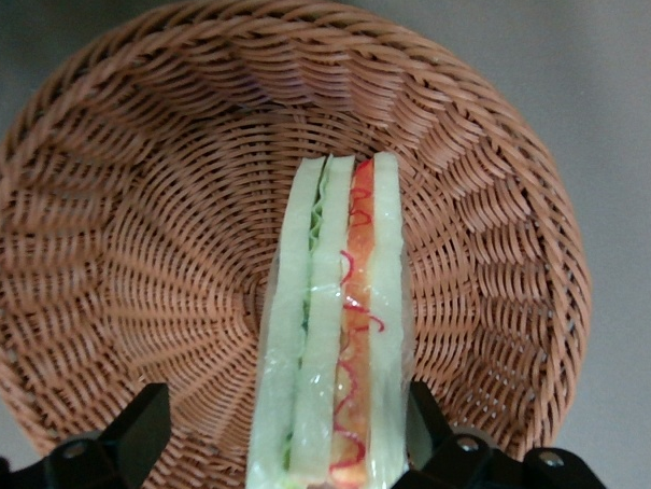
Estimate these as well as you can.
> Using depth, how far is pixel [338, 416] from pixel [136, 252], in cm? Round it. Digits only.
16
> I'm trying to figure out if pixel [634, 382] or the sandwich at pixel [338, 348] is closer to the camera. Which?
sandwich at pixel [338, 348]
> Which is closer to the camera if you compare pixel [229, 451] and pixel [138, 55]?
pixel [138, 55]
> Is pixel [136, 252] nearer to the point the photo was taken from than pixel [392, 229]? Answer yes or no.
No
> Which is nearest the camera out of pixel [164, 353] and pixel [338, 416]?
pixel [338, 416]
